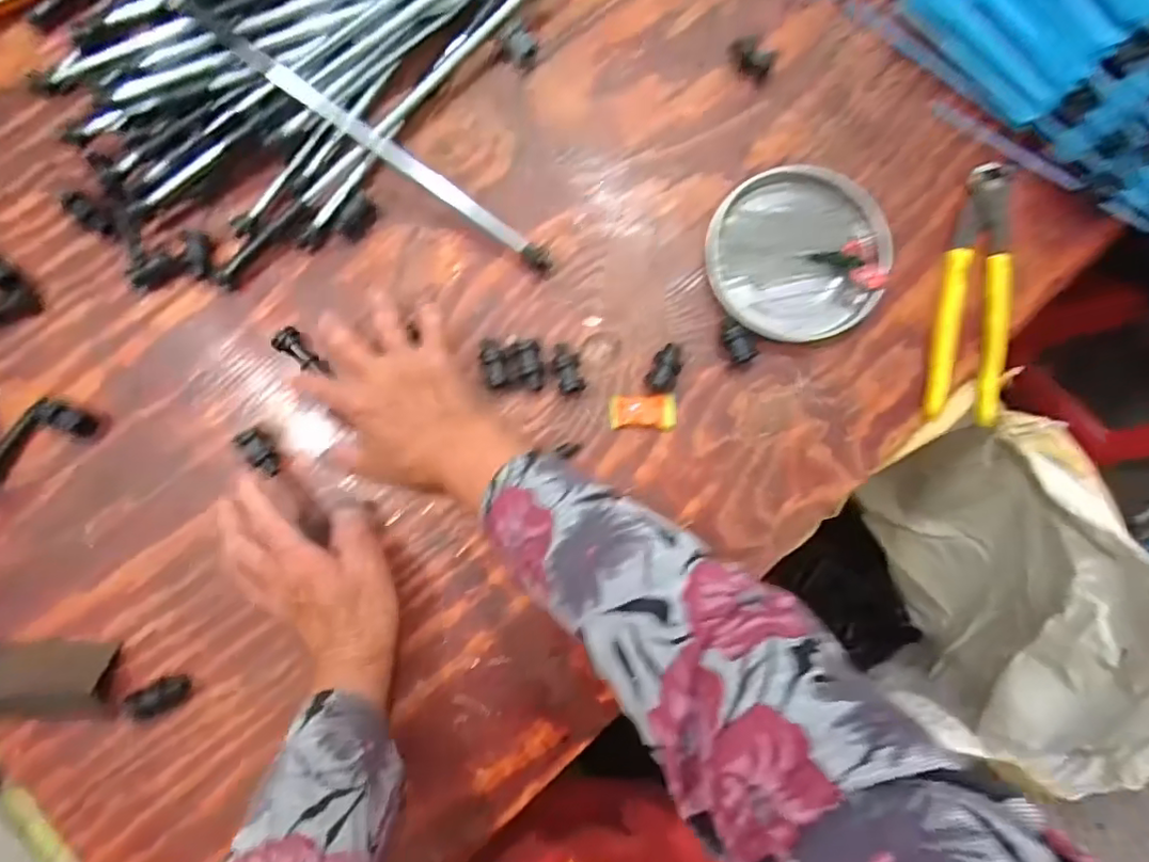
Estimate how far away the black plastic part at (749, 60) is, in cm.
50.0
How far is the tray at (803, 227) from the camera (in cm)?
49.0
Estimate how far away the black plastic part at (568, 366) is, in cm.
47.3
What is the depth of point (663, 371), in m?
0.465
